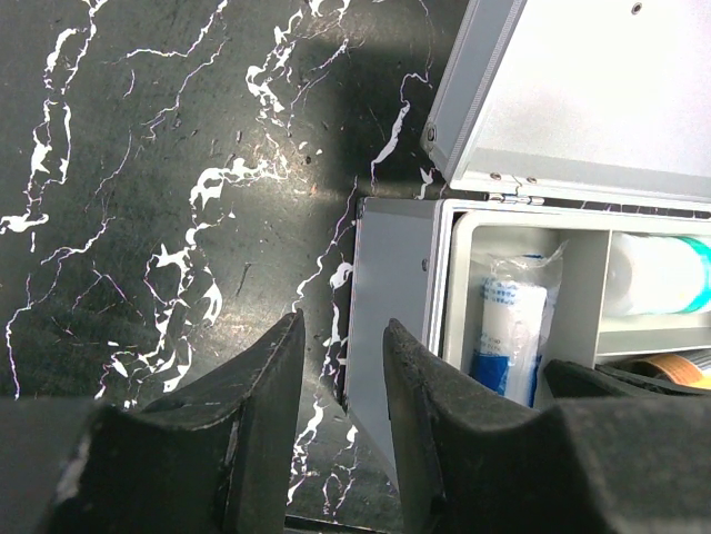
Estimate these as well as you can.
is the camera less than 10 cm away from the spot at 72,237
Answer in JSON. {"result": false}
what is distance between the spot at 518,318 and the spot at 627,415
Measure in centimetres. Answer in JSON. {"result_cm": 19.5}
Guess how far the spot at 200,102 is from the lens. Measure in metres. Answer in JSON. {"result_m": 0.262}
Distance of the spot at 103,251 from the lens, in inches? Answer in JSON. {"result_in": 10.2}
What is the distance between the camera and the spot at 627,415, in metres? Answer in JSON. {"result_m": 0.033}
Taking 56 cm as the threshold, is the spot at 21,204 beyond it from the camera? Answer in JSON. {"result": false}
